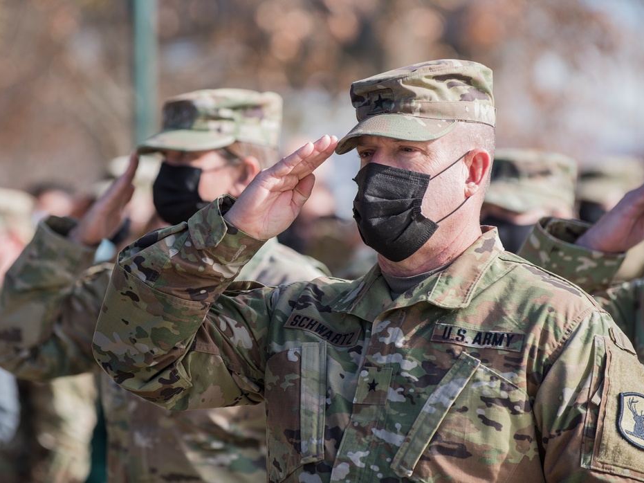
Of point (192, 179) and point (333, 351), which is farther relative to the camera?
point (192, 179)

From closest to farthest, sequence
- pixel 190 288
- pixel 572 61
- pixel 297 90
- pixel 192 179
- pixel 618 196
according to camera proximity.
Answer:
1. pixel 190 288
2. pixel 192 179
3. pixel 618 196
4. pixel 572 61
5. pixel 297 90

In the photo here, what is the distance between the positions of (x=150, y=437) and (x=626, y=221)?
2230mm

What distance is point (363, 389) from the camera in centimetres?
483

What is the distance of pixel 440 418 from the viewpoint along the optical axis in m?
4.54

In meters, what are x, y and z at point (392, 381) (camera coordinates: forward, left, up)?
(4.77, -0.20, -0.41)

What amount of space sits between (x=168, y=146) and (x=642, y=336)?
7.41 feet

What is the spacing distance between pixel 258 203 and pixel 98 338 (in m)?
0.68

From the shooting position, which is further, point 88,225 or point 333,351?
point 88,225

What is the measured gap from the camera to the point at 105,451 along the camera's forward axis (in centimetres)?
1385

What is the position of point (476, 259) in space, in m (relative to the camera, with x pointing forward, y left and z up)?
(5.05, -0.48, -0.05)

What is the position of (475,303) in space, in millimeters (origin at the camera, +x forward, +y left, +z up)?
(4813, -450, -181)

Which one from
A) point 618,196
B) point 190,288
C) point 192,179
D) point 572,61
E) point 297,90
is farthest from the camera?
point 297,90

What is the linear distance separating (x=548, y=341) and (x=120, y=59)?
96.0ft

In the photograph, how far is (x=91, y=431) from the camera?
13.2 m

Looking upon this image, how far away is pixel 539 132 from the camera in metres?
30.5

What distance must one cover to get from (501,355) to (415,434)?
325mm

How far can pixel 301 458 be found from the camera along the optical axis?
4852 millimetres

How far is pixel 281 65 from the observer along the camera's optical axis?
3344cm

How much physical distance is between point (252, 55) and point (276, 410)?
2892 cm

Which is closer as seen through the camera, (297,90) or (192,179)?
(192,179)

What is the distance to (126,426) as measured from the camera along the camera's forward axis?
7.81 metres

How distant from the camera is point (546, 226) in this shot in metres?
7.17
